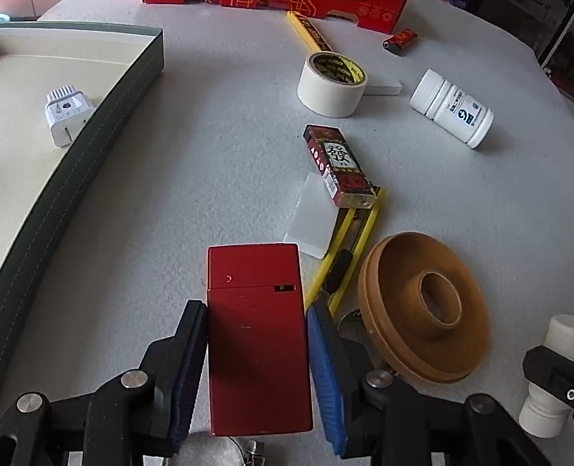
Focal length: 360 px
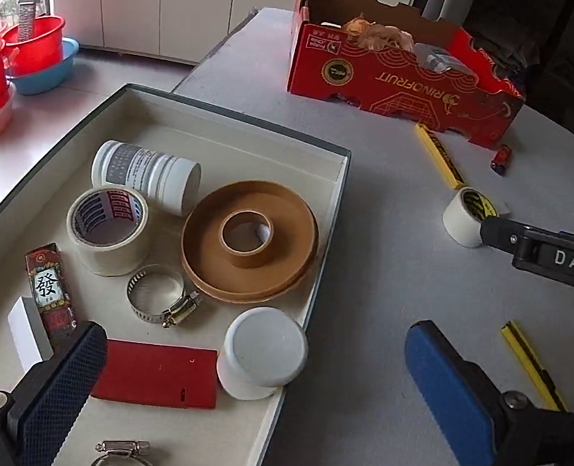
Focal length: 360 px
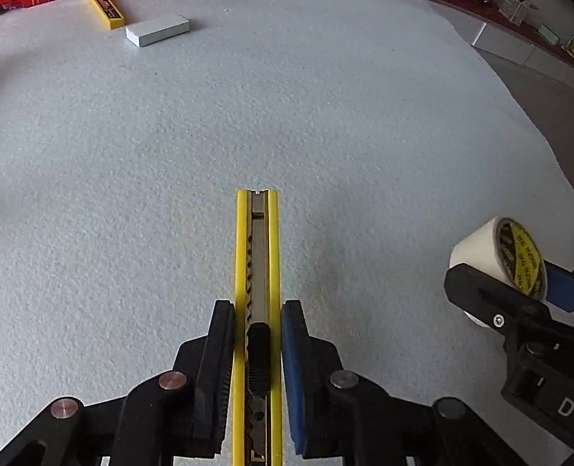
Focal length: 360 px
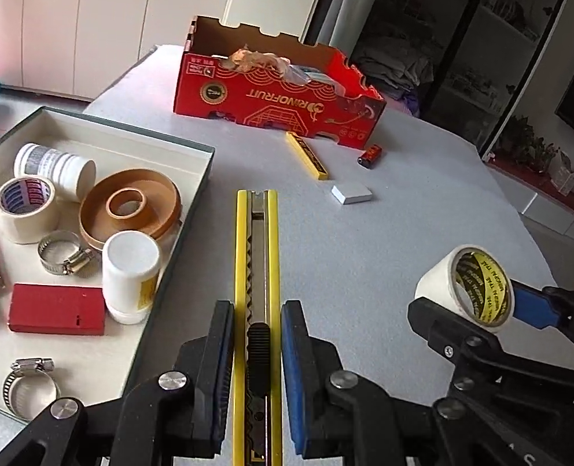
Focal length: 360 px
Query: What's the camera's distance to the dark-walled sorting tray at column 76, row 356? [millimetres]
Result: around 186 mm
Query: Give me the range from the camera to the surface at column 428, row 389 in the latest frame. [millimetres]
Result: around 262 mm
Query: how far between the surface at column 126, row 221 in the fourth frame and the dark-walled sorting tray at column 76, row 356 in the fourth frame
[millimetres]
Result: around 107 mm
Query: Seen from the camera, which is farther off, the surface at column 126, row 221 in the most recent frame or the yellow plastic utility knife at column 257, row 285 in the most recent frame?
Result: the surface at column 126, row 221 in the most recent frame
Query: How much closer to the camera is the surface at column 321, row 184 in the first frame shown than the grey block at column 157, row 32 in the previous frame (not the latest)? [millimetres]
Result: 32 mm
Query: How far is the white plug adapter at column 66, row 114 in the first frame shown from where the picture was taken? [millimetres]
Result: around 174 mm
